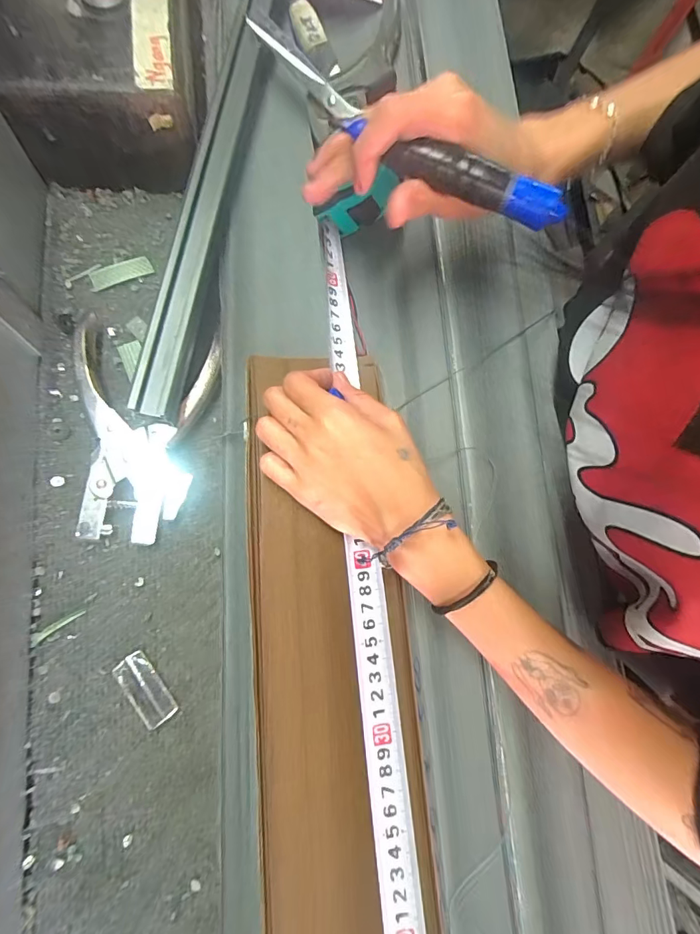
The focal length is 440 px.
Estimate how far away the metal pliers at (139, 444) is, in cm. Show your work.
Opposite edges: (94, 314), (94, 541)
Real size across the view ≈ 15.1 cm
Apparent size = 541 − 314 = 227 px
Depth = focal length × real size / apparent size = 440 × 15.1 / 227 = 29.3 cm
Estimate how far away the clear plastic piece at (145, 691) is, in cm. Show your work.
Opposite edges: (123, 659), (167, 722)
Real size across the view ≈ 4.8 cm
Apparent size = √((167 − 123)² + (722 − 659)²) = 77 px
Depth = focal length × real size / apparent size = 440 × 4.8 / 77 = 27.4 cm
